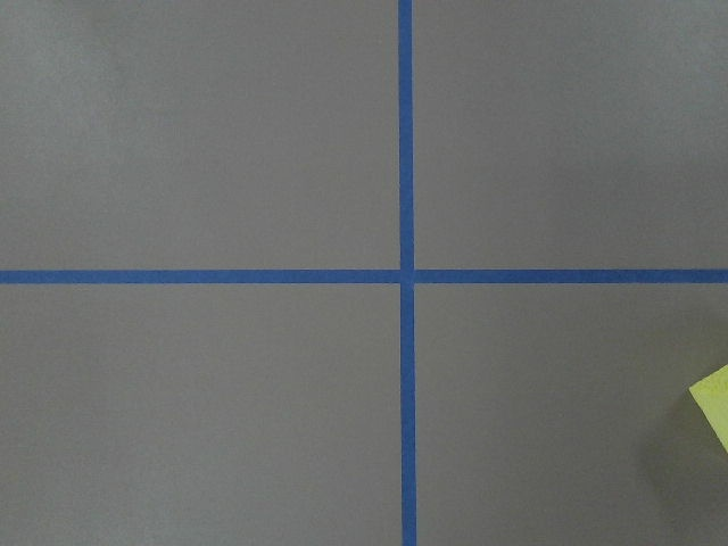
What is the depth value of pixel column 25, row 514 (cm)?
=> ~38.3 cm
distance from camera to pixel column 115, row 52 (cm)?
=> ~39.7 cm
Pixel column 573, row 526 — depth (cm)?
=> ~36.6 cm
